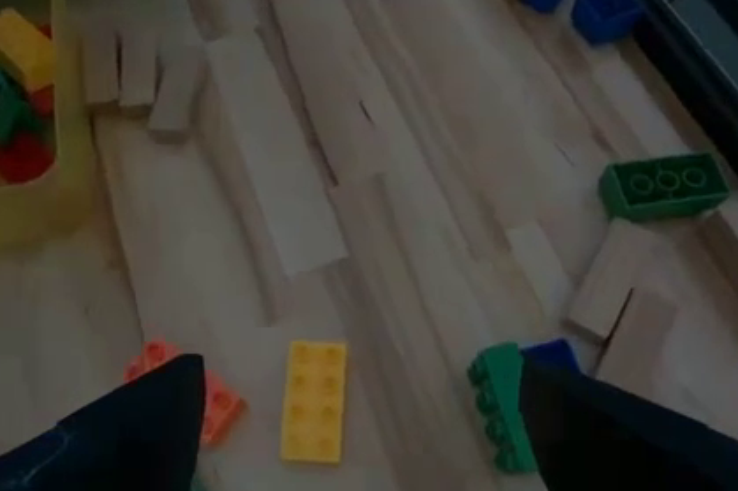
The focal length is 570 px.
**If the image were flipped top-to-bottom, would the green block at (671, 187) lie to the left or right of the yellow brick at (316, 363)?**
right

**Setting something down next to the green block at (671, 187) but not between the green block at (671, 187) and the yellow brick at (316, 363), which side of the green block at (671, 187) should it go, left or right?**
right

